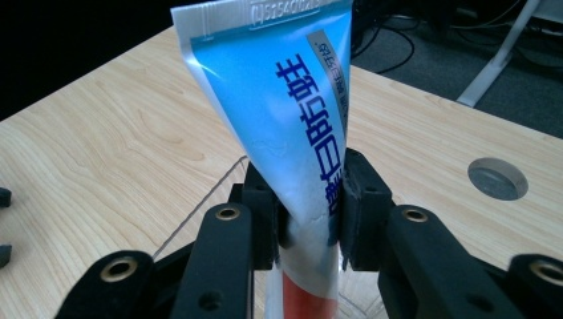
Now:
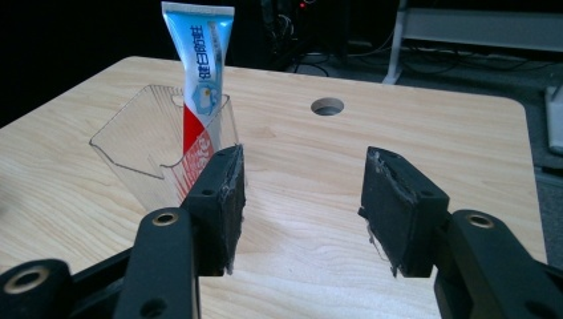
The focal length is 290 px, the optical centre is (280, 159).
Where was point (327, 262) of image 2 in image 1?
out of view
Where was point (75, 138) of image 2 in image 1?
[122, 141]
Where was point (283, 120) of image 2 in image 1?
[423, 189]
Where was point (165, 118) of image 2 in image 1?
hidden
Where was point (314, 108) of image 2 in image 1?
[468, 171]
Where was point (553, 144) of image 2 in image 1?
out of view
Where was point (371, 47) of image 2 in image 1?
[475, 19]
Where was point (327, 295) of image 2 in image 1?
out of view
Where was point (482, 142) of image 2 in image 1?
out of view
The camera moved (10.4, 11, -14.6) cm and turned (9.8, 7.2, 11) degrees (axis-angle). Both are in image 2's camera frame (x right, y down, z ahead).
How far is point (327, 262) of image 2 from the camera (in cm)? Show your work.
In image 1: out of view, so can't triangulate
Depth ≈ 26.0 cm
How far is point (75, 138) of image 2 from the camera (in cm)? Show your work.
In image 1: (122, 141)
Lens distortion: small
With the camera's turn undone = (122, 141) rotated by (-9.8, -7.2, -11) degrees = (73, 228)
Shift in y = 228 - 138 = 90 px
Pixels from centre = 228 - 159 = 69 px
Depth = (focal length * move down - pixels from centre * move ahead) / shift = (290 * 11 - 69 * (-14.6)) / 90 = (3190 - (-1007.4)) / 90 = 4197.4 / 90 = 46.6 cm
